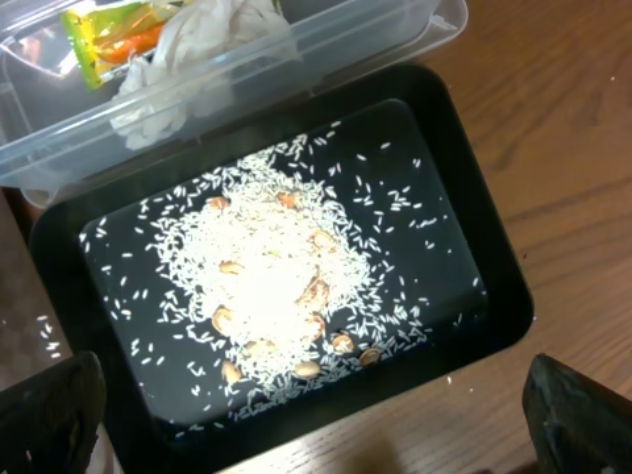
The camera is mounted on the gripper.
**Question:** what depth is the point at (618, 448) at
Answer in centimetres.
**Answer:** 6.9 cm

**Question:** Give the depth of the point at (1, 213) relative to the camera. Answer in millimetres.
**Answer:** 283 mm

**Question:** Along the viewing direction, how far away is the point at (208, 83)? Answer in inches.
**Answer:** 8.1 in

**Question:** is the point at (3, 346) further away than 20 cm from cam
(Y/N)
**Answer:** Y

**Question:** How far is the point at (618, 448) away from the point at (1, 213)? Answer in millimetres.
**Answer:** 342 mm

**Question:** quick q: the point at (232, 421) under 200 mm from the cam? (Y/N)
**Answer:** N

